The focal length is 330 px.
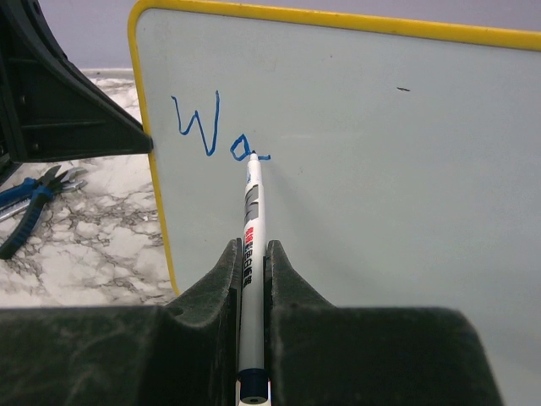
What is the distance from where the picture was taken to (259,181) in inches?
6.76

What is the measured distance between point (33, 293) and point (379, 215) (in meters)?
0.430

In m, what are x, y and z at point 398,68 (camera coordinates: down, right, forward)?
(-0.061, 0.056, 0.146)

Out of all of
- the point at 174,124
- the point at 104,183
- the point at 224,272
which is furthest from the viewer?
the point at 104,183

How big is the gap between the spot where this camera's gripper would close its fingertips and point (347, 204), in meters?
0.067

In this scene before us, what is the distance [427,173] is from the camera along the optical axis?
0.526 feet

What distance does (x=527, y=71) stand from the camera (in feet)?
0.410

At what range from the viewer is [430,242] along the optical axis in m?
0.175

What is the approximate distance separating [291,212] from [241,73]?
8.9 centimetres

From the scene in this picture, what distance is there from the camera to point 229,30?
17.8 centimetres

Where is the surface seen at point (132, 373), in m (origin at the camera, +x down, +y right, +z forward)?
(0.018, -0.015, 0.035)

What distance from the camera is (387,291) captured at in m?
0.204

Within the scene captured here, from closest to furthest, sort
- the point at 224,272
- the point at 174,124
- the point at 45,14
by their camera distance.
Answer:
the point at 224,272 < the point at 174,124 < the point at 45,14

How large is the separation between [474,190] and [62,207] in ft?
1.706

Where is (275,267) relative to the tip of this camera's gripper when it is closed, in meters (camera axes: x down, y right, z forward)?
(0.001, 0.006, -0.038)

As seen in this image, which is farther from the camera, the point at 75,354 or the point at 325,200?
the point at 325,200

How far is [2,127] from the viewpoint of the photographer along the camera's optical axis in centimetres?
20.6

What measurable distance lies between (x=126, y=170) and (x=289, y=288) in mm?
482

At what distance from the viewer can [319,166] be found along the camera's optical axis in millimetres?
189

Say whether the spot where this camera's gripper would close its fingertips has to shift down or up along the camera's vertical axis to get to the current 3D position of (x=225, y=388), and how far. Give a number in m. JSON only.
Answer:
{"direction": "down", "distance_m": 0.025}

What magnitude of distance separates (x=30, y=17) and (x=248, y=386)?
0.833 feet

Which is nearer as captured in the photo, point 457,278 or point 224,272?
point 224,272

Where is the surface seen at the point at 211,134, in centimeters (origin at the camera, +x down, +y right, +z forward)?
(-4.7, -4.1, 21.9)

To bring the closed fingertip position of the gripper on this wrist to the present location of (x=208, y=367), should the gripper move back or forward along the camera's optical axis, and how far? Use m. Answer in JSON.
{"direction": "back", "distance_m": 0.090}

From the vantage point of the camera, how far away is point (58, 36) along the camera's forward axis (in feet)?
2.237

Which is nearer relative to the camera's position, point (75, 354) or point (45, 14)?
point (75, 354)

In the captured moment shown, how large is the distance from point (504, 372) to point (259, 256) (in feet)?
0.556
